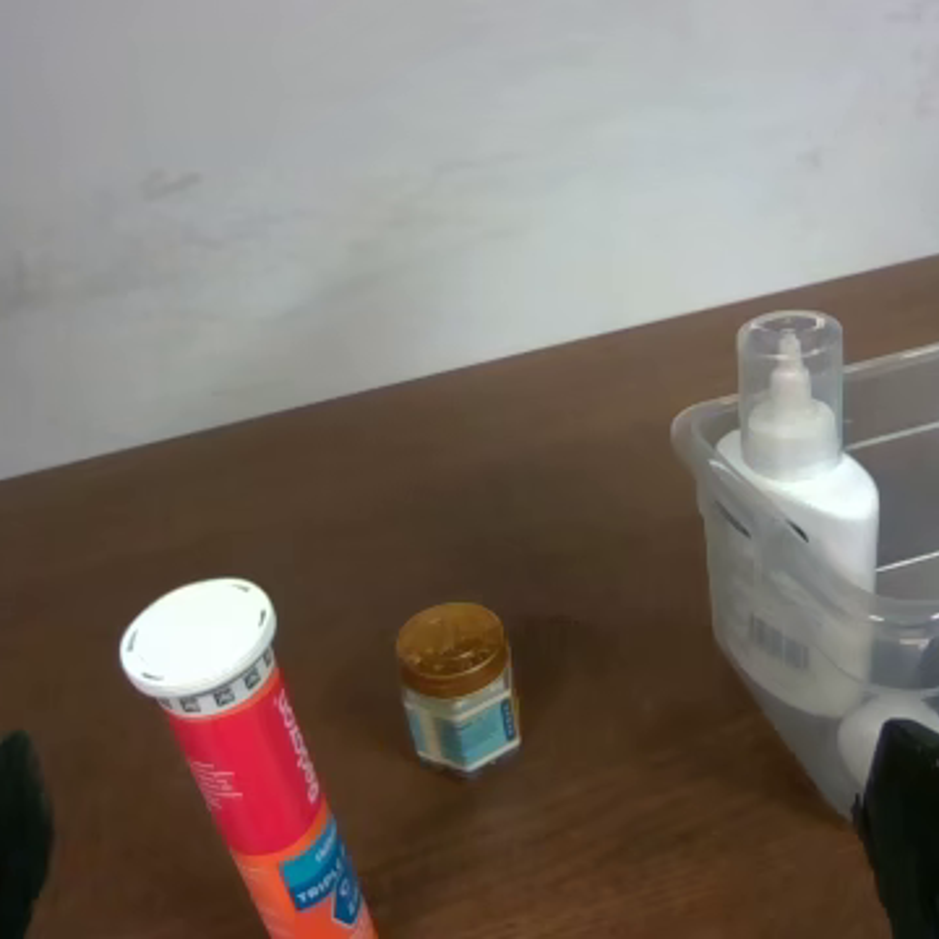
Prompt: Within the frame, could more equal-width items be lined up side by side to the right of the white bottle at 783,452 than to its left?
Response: no

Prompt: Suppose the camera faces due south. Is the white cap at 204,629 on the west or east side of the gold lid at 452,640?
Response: east

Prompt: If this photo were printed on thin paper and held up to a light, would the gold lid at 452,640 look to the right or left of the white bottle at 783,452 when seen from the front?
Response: left

